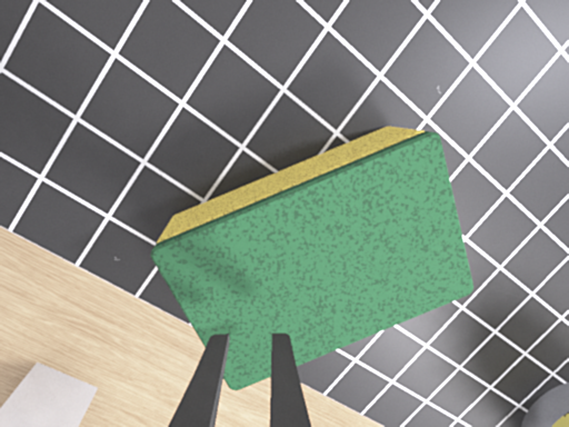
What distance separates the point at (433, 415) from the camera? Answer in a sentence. The camera sees the point at (433, 415) at a depth of 8.3 inches.
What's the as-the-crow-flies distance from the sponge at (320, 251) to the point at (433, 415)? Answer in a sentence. As the crow flies, the sponge at (320, 251) to the point at (433, 415) is 6.5 inches.
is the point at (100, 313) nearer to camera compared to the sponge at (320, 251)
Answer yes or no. No
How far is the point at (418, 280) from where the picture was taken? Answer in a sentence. Relative to the camera, the point at (418, 280) sits at a depth of 5.2 inches.
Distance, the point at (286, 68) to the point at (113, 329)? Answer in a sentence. The Euclidean distance from the point at (286, 68) to the point at (113, 329) measures 44.9 inches.
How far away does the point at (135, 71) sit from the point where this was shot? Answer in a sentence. The point at (135, 71) lies at roughly 5.2 inches from the camera.
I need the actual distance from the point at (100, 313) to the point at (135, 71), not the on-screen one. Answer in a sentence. The estimated distance from the point at (135, 71) to the point at (100, 313) is 43.0 inches.
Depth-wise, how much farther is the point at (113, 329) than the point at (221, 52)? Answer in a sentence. The point at (113, 329) sits deeper in the scene than the point at (221, 52), by 36.1 inches.
